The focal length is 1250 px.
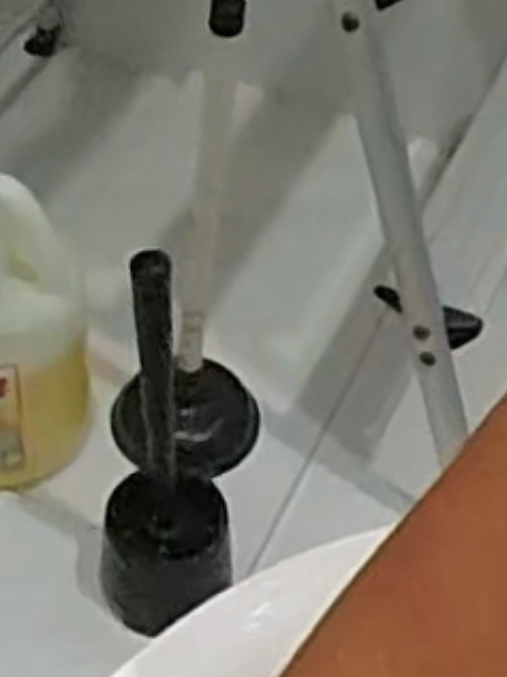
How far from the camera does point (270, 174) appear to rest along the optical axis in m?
1.287

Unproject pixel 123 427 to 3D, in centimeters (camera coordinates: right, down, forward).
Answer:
(-11.2, 7.6, 106.8)

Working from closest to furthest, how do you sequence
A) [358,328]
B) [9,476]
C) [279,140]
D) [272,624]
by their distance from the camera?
1. [272,624]
2. [9,476]
3. [358,328]
4. [279,140]

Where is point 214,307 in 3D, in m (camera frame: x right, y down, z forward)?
(-0.038, -0.030, 1.214)

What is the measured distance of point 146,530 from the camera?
36.49 inches

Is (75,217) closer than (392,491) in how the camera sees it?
No

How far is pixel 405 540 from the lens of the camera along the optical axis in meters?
0.344

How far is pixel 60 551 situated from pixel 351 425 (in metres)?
0.269

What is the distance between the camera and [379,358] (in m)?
1.106

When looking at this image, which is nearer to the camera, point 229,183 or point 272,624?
point 272,624

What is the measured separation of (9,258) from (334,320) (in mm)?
424

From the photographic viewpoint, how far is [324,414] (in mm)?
1095

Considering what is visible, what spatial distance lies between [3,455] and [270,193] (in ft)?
1.446

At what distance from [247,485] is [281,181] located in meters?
0.368

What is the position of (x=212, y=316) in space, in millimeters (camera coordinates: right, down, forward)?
(-40, -22, 1205)

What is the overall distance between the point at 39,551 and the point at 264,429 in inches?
8.61

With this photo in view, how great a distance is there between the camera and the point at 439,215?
1004 mm

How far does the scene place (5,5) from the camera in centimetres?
143.2

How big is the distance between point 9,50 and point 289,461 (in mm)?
644

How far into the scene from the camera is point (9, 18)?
1.442 m

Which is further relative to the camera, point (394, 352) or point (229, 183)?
point (229, 183)

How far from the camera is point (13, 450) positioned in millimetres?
999

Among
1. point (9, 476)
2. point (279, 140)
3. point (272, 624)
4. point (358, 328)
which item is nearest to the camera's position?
point (272, 624)
